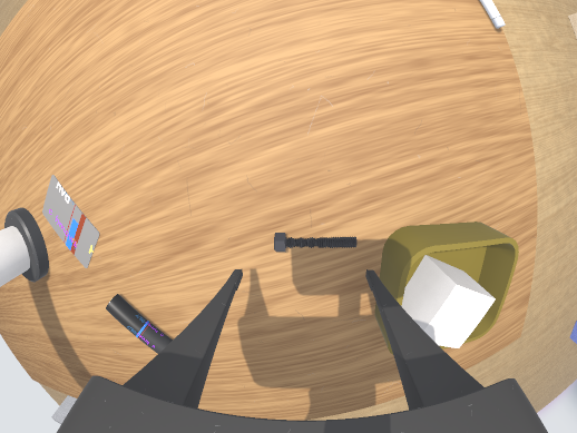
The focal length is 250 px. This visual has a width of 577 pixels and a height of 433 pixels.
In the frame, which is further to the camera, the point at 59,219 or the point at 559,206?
the point at 559,206

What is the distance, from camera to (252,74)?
0.480 ft

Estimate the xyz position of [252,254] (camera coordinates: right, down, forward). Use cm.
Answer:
(-2.6, 2.7, 18.1)

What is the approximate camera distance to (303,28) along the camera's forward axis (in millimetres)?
135

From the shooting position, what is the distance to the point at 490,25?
4.64 inches

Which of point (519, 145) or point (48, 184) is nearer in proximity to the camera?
point (519, 145)

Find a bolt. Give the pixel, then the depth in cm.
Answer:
[315, 242], 16.7 cm

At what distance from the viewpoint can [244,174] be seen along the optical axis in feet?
0.542

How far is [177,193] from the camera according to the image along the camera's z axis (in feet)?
0.562

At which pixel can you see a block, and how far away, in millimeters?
(445, 302), 131 millimeters

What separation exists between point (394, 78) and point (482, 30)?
0.341 feet

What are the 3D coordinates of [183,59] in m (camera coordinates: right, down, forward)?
(-0.076, -0.108, 0.144)

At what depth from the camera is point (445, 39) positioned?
129 millimetres

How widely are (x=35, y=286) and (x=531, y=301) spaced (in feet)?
6.904

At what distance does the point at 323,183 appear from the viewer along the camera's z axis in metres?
0.164

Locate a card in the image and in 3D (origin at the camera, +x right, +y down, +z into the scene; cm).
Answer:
(69, 223), at (-21.5, 1.2, 18.5)

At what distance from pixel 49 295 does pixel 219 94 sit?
337mm

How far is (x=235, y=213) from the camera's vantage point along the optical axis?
0.173 m

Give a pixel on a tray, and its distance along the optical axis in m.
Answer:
(471, 262), 0.173 m

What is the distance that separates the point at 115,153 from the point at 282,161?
5.31 inches

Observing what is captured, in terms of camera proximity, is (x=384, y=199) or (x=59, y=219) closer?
(x=384, y=199)

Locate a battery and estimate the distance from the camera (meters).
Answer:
(137, 324), 0.191 meters
